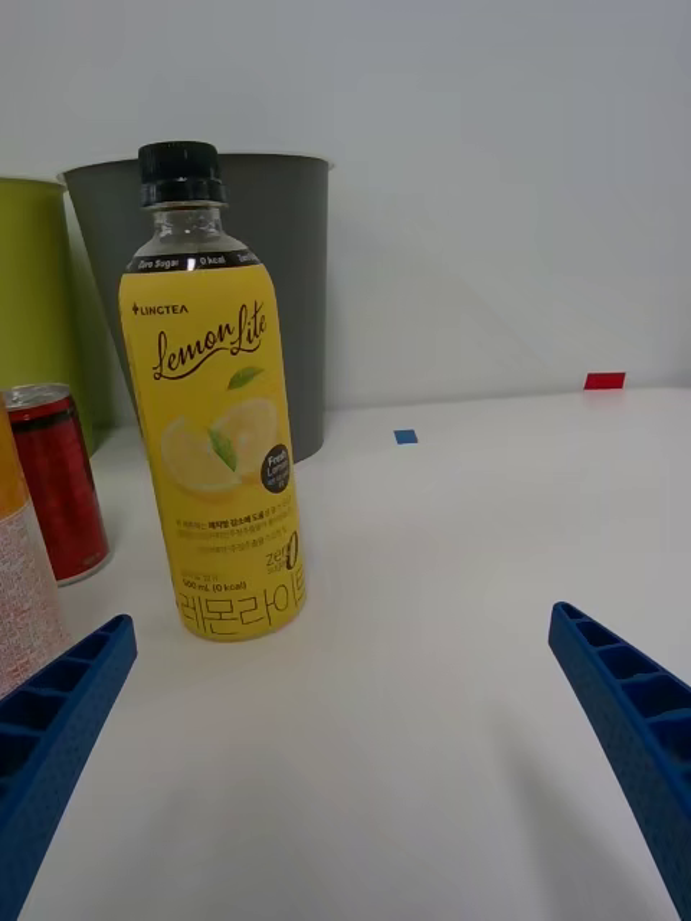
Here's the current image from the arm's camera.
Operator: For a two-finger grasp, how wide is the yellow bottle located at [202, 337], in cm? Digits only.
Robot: 5.9
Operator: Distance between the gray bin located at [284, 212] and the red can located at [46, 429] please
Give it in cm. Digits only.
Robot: 21.5
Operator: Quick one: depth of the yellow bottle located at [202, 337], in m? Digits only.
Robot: 0.209
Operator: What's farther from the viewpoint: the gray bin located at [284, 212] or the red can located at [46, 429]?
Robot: gray bin
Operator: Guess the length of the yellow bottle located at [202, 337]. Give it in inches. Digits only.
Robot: 8.1
